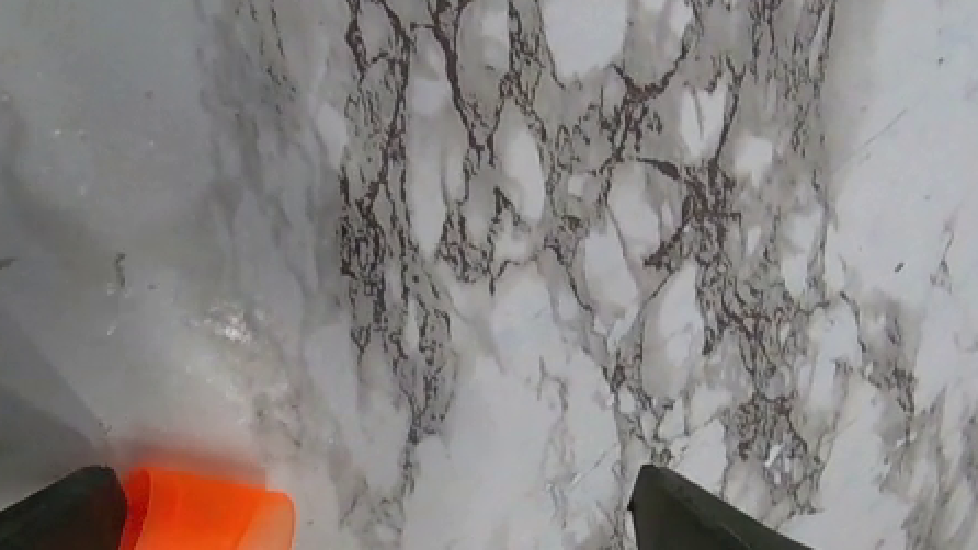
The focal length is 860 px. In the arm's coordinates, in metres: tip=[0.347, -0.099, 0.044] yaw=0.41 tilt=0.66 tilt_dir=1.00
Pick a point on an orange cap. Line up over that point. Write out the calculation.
Orange cap: pixel (209, 542)
Where the gripper would land: (296, 402)
Gap right in the picture ≈ -0.025 m
Gap up in the picture ≈ -0.014 m
Picture right, in the arm's axes = (cos(yaw), sin(yaw)) = (cos(0.41), sin(0.41)) = (0.917, 0.399)
Picture up, in the arm's axes = (-sin(yaw), cos(yaw)) = (-0.399, 0.917)
Move = gap right × picture right + gap up × picture up = -0.025 × (0.917, 0.399) + (-0.014) × (-0.399, 0.917) = (-0.017, -0.023) m
New position = tip + move = (0.347, -0.099) + (-0.017, -0.023) = (0.330, -0.122) m
Distance to move = √((-0.017)² + (-0.023)²) = 0.029 m
Lined up before the move (within 0.02 m)? 0.029 ≥ 0.02, so no
